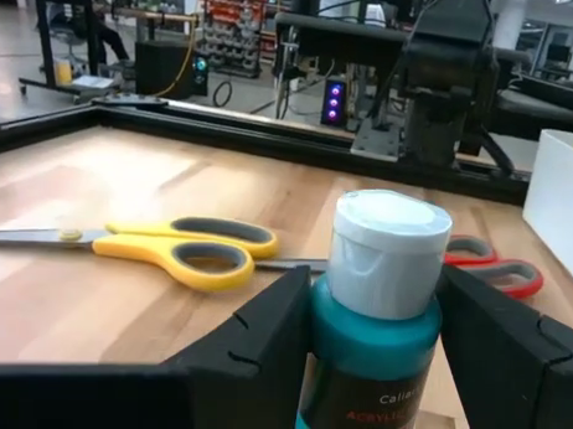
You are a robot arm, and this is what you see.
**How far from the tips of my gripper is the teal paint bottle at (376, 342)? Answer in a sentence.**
I'd put it at 2.6 cm.

